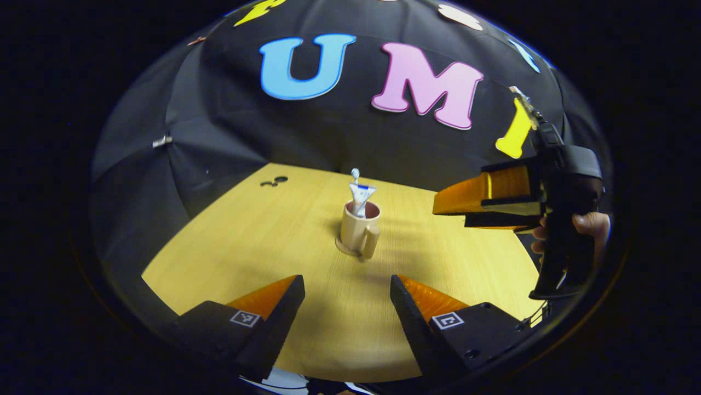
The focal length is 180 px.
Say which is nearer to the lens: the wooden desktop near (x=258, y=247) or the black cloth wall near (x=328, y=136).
wooden desktop
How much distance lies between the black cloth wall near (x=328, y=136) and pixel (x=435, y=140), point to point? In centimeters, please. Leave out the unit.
37.7
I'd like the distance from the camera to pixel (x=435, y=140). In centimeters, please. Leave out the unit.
51.8
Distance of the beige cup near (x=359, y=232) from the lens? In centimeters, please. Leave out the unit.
35.6
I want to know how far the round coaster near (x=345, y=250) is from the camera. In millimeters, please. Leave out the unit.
390
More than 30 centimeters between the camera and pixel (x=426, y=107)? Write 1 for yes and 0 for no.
1
